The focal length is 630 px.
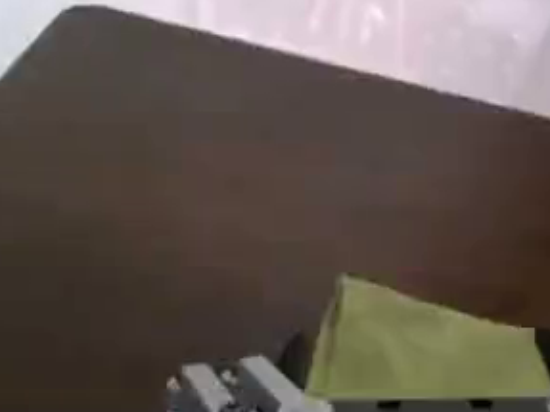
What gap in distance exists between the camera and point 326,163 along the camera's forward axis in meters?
0.384

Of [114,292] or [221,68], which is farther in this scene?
[221,68]

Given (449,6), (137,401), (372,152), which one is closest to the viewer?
(137,401)

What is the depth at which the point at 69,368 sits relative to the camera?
291 millimetres

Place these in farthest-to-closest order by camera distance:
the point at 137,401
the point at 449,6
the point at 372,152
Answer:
the point at 449,6 > the point at 372,152 > the point at 137,401

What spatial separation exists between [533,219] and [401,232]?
8.7 centimetres

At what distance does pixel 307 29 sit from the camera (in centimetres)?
59.0

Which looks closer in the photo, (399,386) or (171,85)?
(399,386)

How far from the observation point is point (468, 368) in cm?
29.6

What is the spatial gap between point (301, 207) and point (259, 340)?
8.6cm

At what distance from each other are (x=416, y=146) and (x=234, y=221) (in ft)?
0.426

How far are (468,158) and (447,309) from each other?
0.121 metres

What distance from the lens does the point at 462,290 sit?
0.327 m

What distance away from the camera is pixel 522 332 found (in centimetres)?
30.9

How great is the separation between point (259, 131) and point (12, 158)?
0.442 ft

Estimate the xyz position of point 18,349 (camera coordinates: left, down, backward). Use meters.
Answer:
(0.107, 0.061, -0.297)

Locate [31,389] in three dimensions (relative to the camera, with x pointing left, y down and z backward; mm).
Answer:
(98, 76, -286)

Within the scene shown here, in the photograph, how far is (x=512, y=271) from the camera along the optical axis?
0.338 m

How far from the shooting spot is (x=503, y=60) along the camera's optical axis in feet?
1.873

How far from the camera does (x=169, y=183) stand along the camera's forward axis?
0.366 m

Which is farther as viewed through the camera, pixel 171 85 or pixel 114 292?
pixel 171 85

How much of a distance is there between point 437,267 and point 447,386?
0.070 m

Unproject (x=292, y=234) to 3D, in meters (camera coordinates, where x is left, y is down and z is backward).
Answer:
(-0.011, 0.015, -0.346)
